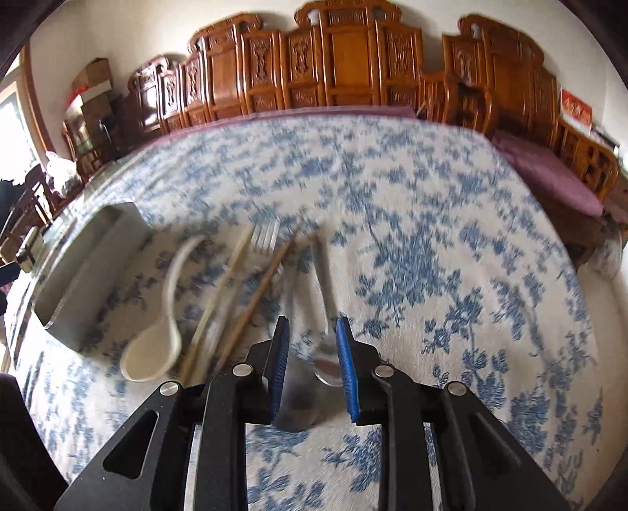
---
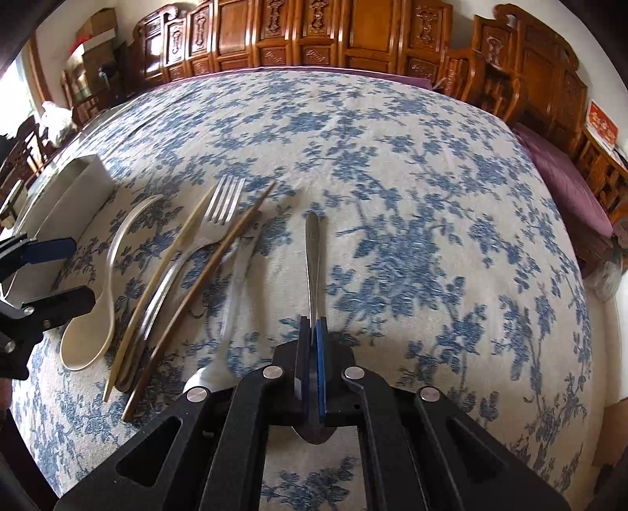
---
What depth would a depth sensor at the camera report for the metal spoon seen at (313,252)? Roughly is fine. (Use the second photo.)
Around 16 centimetres.
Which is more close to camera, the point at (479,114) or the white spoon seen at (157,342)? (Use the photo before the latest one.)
Closer: the white spoon seen at (157,342)
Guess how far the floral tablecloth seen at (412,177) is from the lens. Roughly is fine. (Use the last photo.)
It's about 20 centimetres away.
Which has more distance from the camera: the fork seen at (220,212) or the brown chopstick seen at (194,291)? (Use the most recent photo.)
The fork sits farther back.
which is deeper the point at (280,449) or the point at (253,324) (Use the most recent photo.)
I'd go with the point at (253,324).
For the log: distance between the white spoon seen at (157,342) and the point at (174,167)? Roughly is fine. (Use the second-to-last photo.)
It's about 43 centimetres.
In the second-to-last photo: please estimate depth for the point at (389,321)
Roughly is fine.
Its depth is about 17 centimetres.
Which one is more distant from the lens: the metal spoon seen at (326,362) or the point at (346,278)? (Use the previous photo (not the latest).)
The point at (346,278) is farther.
